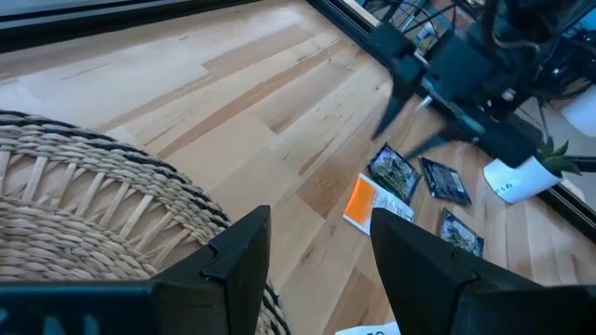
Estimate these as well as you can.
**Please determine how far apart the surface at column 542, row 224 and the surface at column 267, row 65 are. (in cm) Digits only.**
49.5

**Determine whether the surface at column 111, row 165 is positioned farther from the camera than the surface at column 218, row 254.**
Yes.

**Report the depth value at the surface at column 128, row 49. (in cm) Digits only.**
28.4

